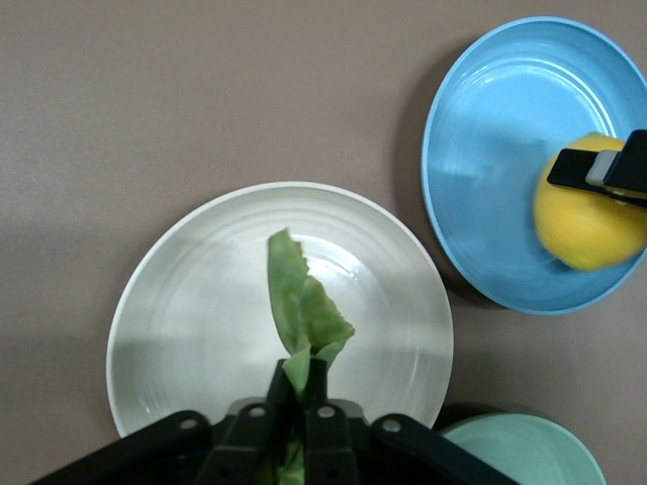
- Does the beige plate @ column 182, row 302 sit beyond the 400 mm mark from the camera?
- No.
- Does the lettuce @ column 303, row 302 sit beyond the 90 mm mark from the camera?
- Yes.
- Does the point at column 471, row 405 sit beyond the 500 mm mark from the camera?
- No.
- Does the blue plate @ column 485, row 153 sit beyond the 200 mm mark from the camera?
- Yes.
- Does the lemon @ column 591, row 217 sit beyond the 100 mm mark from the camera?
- Yes.
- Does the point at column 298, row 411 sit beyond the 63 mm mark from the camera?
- Yes.
